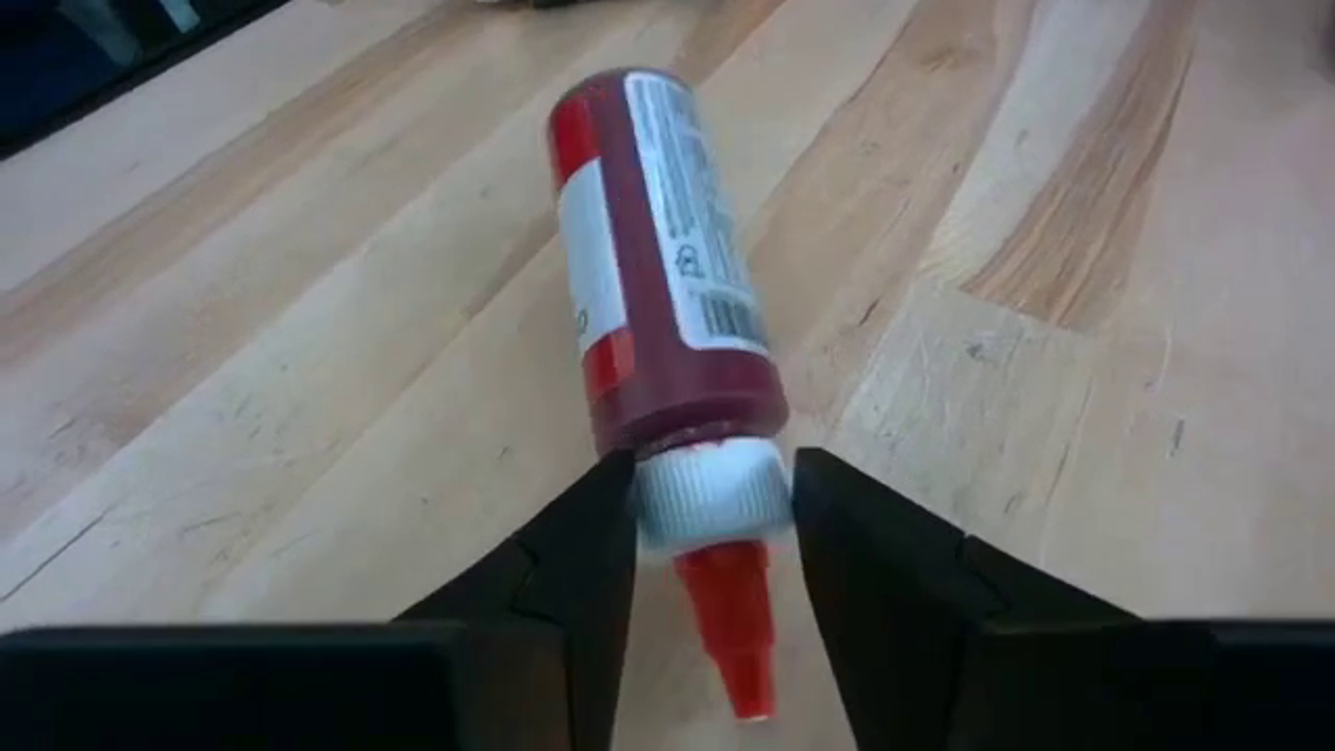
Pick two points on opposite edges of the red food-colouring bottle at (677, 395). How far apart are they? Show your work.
Real size ≈ 3.0 cm
Edges: (591, 410), (778, 378)
Apparent size = √((778 - 591)² + (410 - 378)²) = 190 px
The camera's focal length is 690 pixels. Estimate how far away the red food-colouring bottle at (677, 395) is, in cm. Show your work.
Distance = focal length · real size / apparent size = 690 · 3.0 / 190 = 10.9 cm
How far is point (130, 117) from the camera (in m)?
0.234
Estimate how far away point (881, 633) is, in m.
0.076
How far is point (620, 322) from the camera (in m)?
0.108
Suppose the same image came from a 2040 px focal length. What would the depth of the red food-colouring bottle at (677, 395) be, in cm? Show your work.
Distance = focal length · real size / apparent size = 2040 · 3.0 / 190 = 32.2 cm
